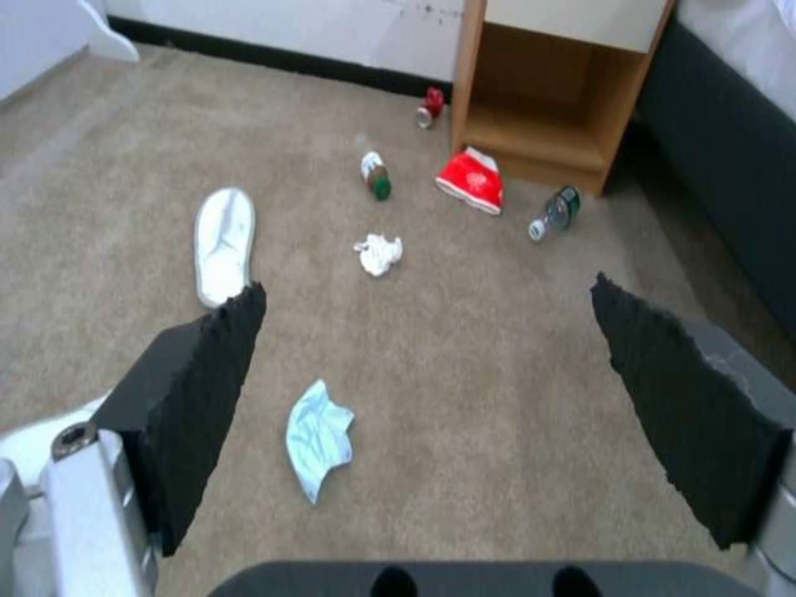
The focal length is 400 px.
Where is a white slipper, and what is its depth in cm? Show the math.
Pixel: (225, 243)
Endpoints: (194, 247), (251, 247)
Apparent span = 251 - 194 = 57 px
Real span ≈ 10.0 cm
Depth = focal length * real span / apparent span = 400 * 10.0 / 57 = 70.2 cm
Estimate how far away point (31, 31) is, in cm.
99.7
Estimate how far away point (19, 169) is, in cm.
83.3
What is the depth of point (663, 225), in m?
1.007
